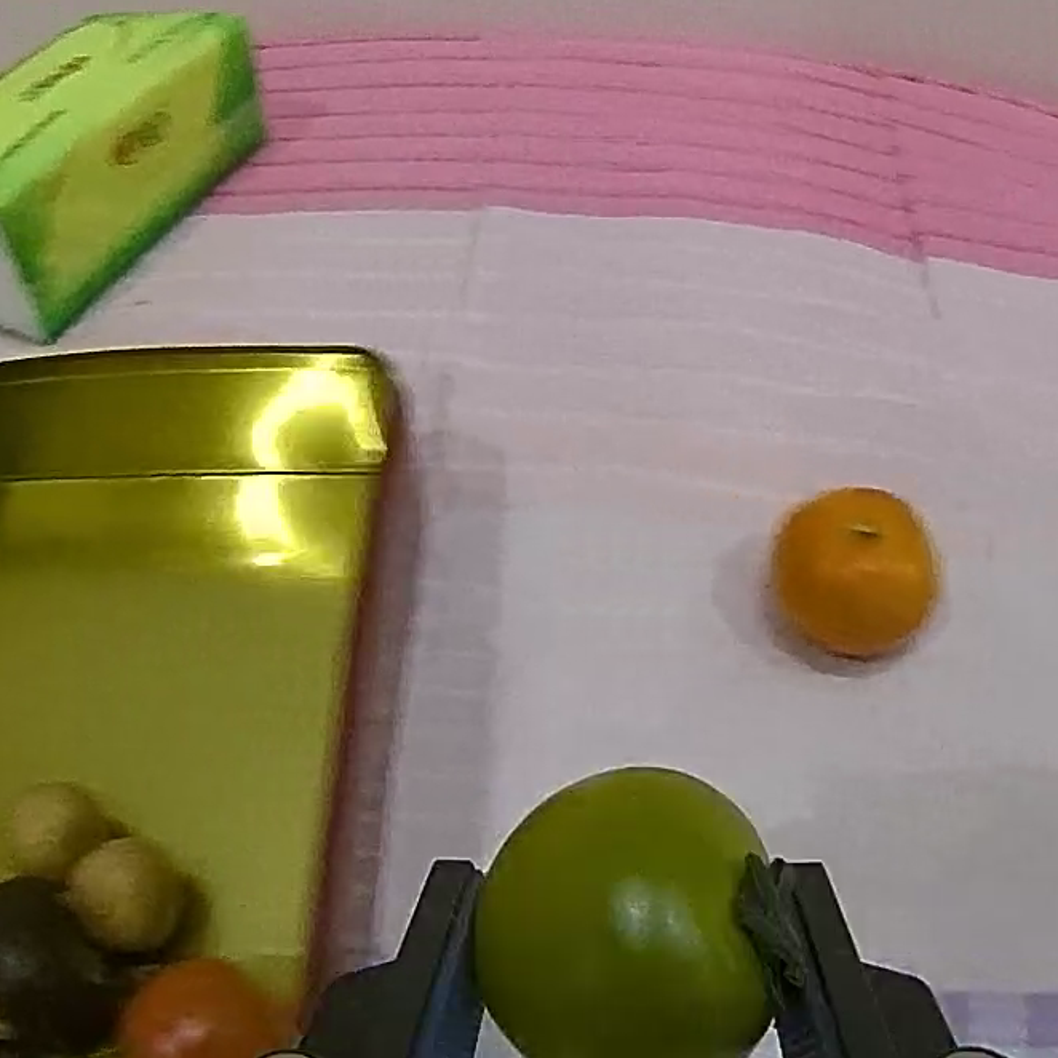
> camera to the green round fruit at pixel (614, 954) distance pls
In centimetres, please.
About 9.7 centimetres
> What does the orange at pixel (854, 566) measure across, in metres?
About 0.039 metres
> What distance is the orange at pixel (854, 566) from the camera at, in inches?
About 8.5 inches
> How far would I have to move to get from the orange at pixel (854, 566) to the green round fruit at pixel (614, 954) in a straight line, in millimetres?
About 139 millimetres
